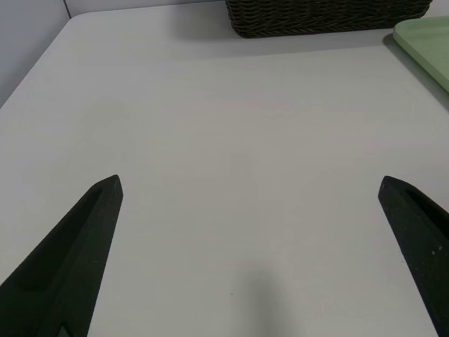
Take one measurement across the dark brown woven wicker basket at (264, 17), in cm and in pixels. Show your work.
Actual size ~ 22.6 cm
Edges: (230, 17), (417, 17)
Size in pixels = 417 - 230 = 187 px
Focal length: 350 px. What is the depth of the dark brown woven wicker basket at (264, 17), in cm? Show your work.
Depth = focal length * actual size / size in pixels = 350 * 22.6 / 187 = 42.3 cm
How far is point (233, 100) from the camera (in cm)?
33.8
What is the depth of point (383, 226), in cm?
21.9
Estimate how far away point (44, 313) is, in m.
0.067
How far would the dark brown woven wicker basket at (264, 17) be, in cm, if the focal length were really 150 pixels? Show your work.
Depth = focal length * actual size / size in pixels = 150 * 22.6 / 187 = 18.1 cm
